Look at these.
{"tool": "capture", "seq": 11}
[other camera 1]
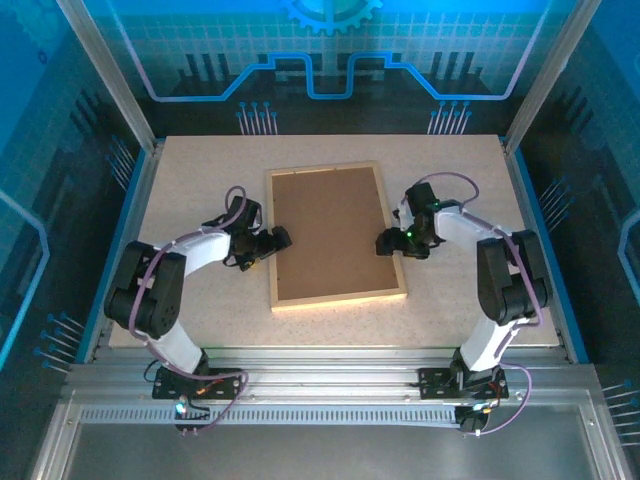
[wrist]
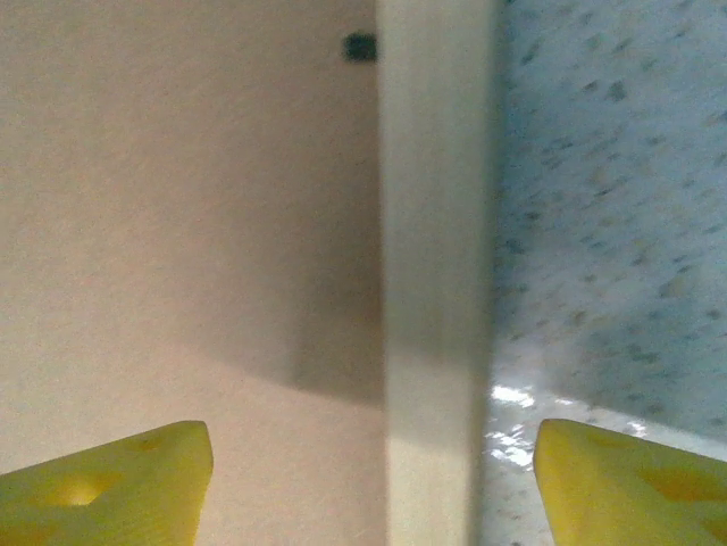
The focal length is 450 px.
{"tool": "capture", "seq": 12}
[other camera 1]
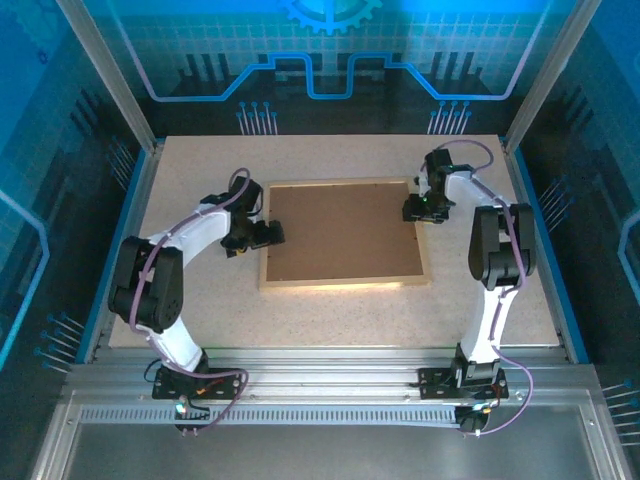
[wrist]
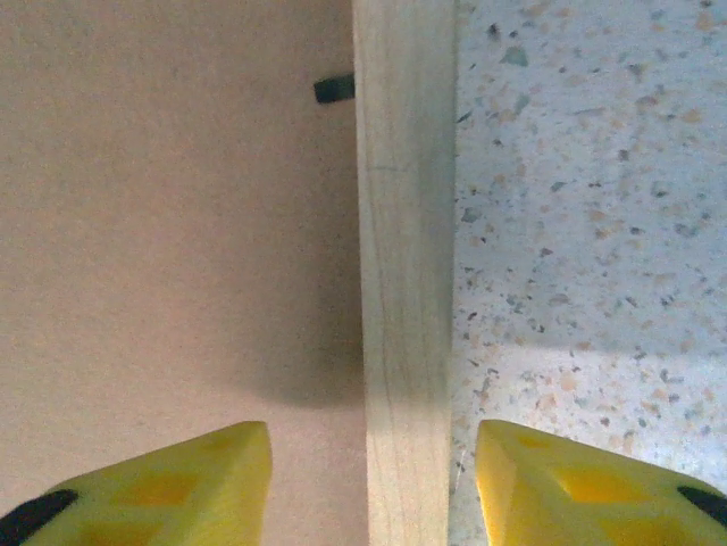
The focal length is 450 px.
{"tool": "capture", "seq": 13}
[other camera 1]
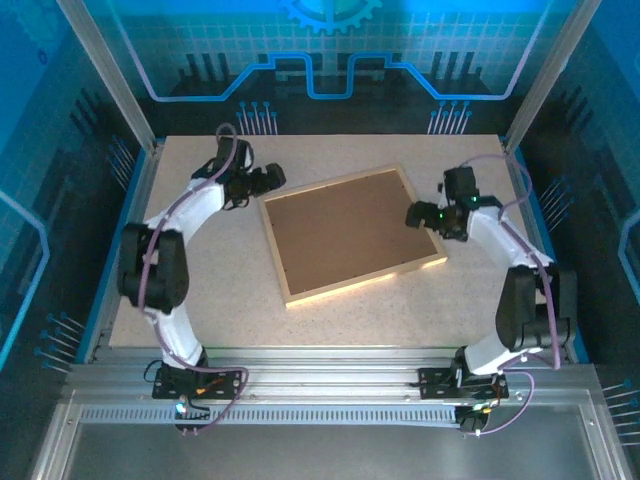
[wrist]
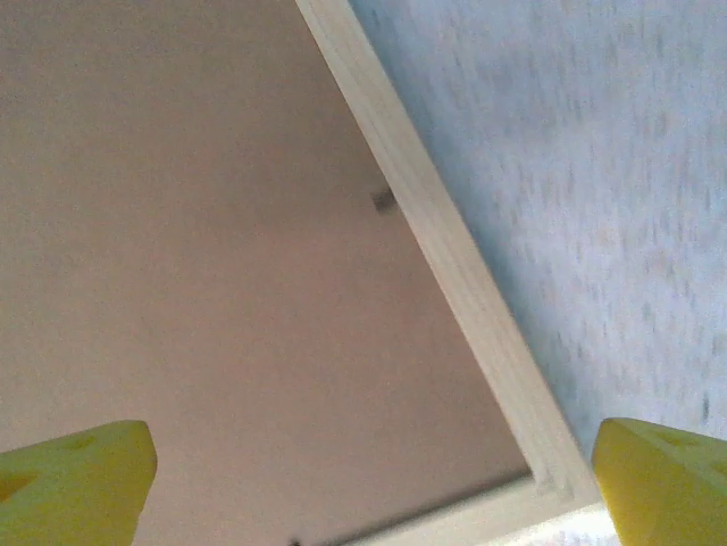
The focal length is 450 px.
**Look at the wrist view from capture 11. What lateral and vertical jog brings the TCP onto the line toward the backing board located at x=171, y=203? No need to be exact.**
6 centimeters left and 4 centimeters up.

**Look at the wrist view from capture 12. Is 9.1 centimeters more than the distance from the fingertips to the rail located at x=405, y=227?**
Yep.

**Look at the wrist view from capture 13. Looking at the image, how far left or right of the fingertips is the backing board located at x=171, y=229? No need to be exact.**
10 centimeters left.

